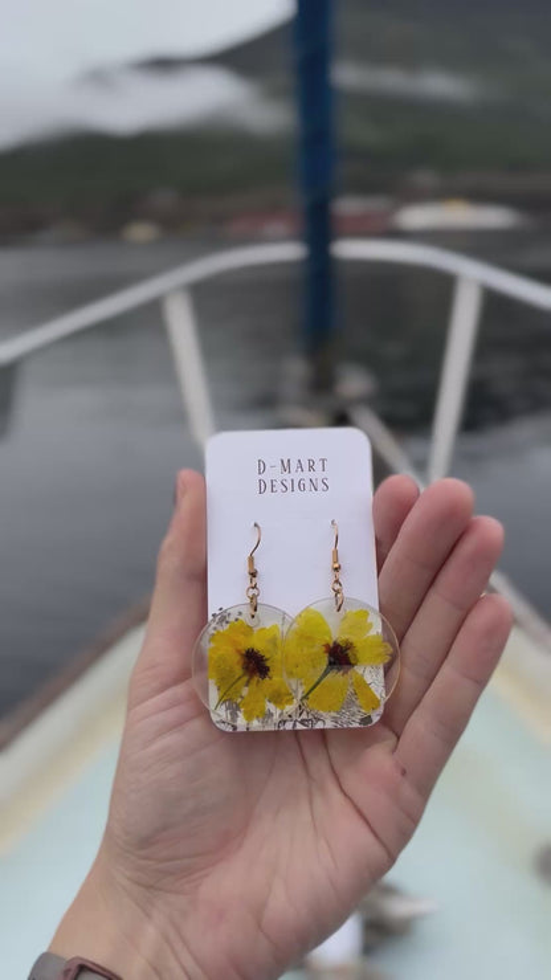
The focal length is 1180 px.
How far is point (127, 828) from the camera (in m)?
0.34
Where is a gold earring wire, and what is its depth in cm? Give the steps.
Pixel: (253, 575)
Opposite edges: (252, 615), (256, 522)
Size in pixels = sqrt((256 - 252)^2 + (615 - 522)^2) = 93 px
Actual size: about 2.8 cm
Depth = focal length * actual size / size in pixels = 1180 * 2.8 / 93 = 35.5 cm
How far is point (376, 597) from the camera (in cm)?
35.6
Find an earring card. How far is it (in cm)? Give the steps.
Pixel: (289, 542)
Opposite edges: (284, 727), (292, 431)
Size in pixels = sqrt((292 - 284)^2 + (727 - 431)^2) = 296 px
Actual size: about 9.1 cm
Depth = focal length * actual size / size in pixels = 1180 * 9.1 / 296 = 36.3 cm
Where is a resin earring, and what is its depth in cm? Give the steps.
Pixel: (244, 661)
Opposite edges: (241, 730), (254, 523)
Size in pixels = sqrt((254 - 241)^2 + (730 - 523)^2) = 207 px
Actual size: about 6.1 cm
Depth = focal length * actual size / size in pixels = 1180 * 6.1 / 207 = 34.8 cm
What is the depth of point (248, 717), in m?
0.34
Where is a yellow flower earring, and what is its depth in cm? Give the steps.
Pixel: (339, 658)
Opposite edges: (334, 521), (339, 727)
Size in pixels = sqrt((339 - 334)^2 + (727 - 521)^2) = 206 px
Actual size: about 6.1 cm
Depth = focal length * actual size / size in pixels = 1180 * 6.1 / 206 = 34.9 cm
